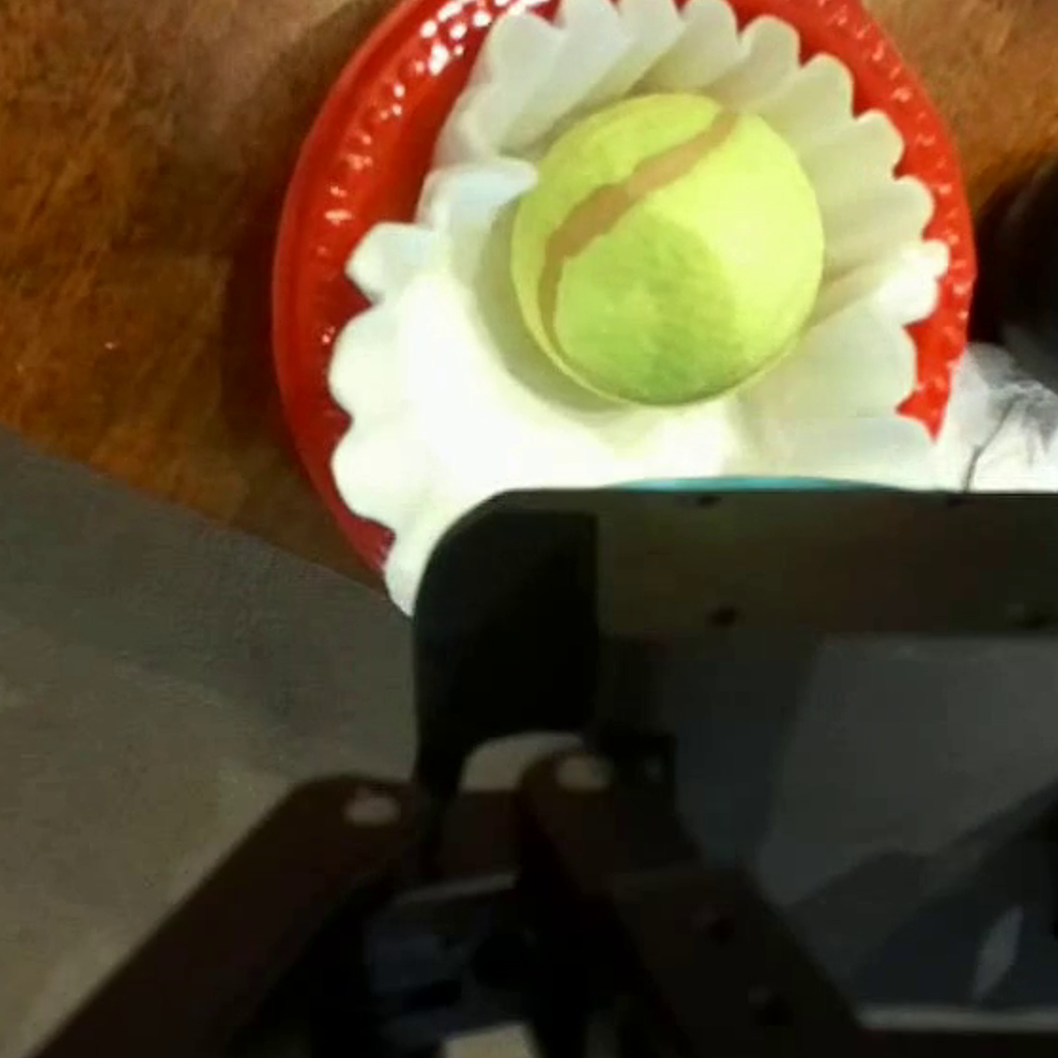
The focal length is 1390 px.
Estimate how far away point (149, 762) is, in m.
1.072
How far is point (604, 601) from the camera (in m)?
0.141
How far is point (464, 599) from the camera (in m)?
0.160
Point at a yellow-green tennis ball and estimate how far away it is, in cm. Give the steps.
Pixel: (667, 228)
Edges: (667, 94), (667, 403)
Span in the image = 403 - 94 = 309 px
Physical span ≈ 5.5 cm
Depth = focal length × physical span / span in the image = 1390 × 5.5 / 309 = 24.7 cm
